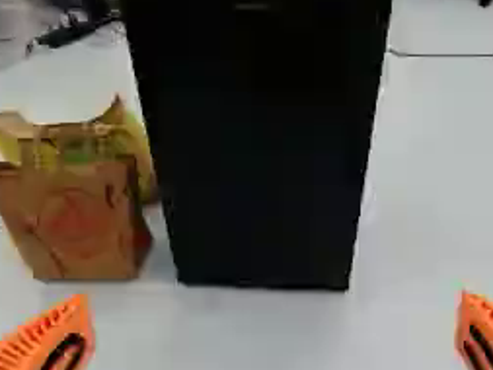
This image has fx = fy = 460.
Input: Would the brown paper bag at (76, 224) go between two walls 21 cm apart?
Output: no
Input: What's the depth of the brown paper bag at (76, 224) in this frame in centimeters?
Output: Looks like 117.2 cm.
